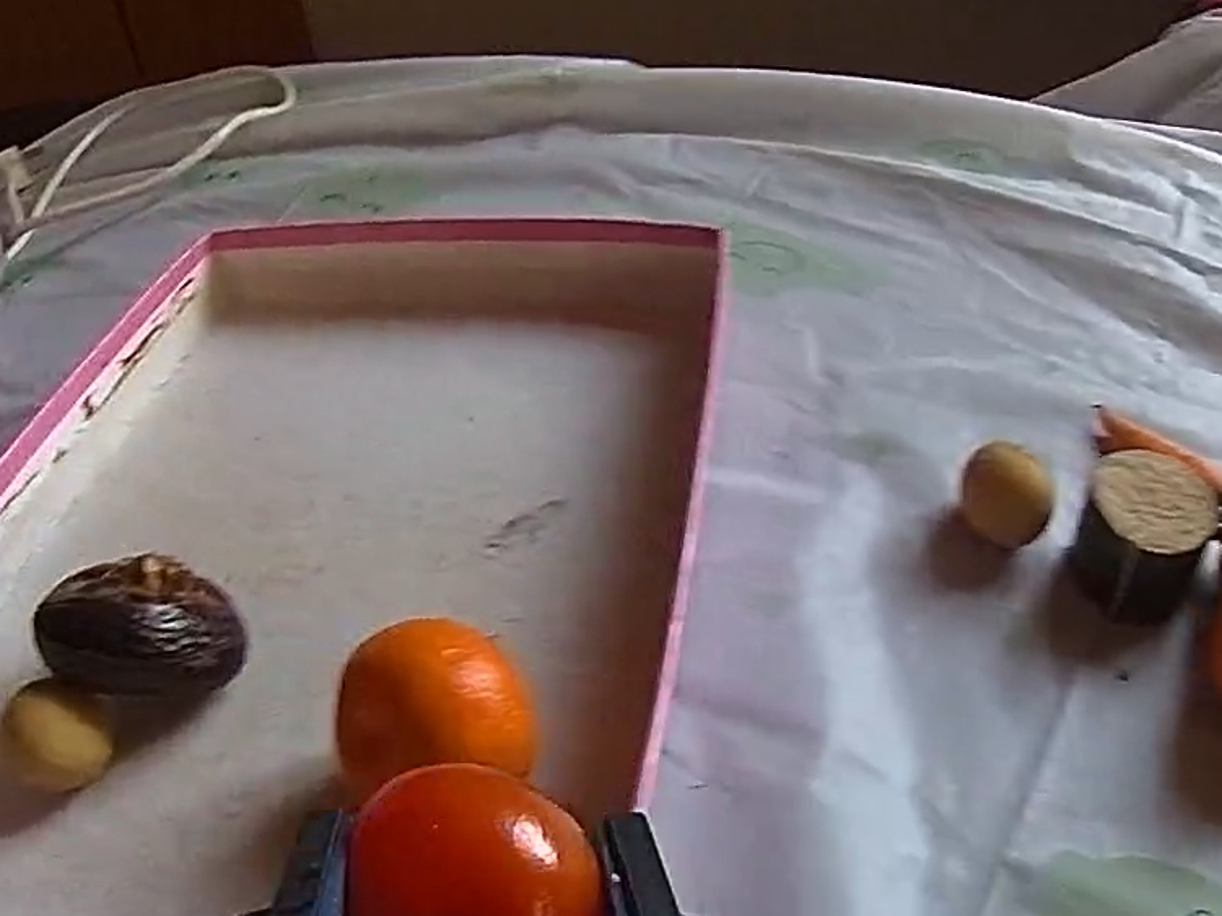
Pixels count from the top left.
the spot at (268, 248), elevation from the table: 26mm.
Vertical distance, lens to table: 175mm.
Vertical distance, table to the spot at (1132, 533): 22mm.
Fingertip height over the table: 59mm.
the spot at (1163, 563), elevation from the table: 18mm.
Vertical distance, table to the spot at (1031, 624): 0mm.
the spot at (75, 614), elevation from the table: 38mm.
